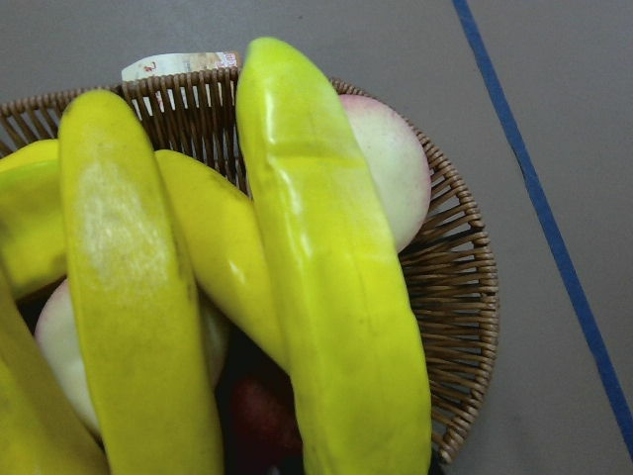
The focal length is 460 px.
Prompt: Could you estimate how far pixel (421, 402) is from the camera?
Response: 12 cm.

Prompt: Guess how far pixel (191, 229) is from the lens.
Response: 17 cm.

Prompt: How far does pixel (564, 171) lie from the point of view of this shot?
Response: 29 cm.

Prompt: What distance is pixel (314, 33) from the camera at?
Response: 30 cm.

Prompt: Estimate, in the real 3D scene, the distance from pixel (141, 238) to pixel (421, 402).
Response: 10 cm.

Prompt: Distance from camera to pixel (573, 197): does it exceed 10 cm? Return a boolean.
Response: True

